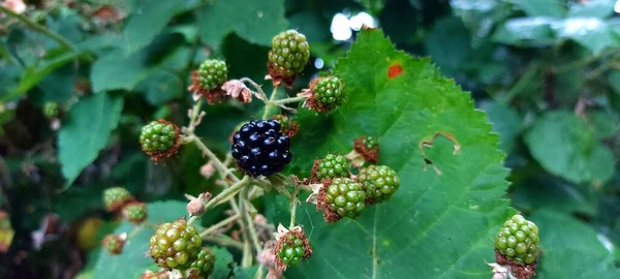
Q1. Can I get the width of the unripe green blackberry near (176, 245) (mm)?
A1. around 15 millimeters

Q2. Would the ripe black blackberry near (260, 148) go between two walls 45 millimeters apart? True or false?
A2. true

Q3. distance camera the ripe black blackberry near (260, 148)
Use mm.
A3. around 237 millimeters

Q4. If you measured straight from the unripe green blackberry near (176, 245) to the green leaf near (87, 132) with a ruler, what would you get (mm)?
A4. around 162 millimeters

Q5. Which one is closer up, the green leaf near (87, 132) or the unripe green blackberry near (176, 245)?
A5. the unripe green blackberry

